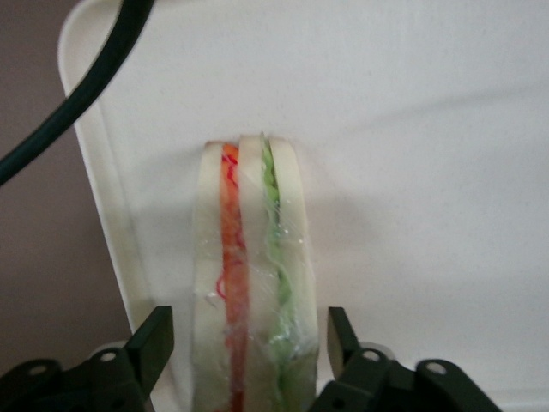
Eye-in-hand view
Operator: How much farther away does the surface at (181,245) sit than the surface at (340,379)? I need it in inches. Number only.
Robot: 4.0
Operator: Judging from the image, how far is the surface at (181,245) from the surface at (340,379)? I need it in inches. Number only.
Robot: 5.1
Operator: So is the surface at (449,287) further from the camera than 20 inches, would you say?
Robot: no
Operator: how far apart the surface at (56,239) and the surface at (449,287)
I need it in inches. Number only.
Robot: 9.3
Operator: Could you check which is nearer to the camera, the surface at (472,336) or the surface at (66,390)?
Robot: surface at (66,390)
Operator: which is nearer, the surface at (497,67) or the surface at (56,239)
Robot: surface at (497,67)
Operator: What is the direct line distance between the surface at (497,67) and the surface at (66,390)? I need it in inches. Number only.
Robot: 8.6
